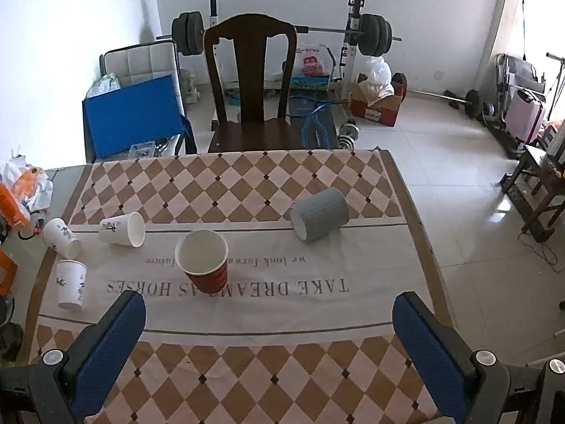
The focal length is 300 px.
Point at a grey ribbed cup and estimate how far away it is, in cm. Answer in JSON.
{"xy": [319, 214], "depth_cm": 57.9}
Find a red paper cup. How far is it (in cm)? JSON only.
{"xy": [201, 251], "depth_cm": 50.7}
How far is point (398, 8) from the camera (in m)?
1.919
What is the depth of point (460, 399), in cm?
6.0
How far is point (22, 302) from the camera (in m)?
0.503
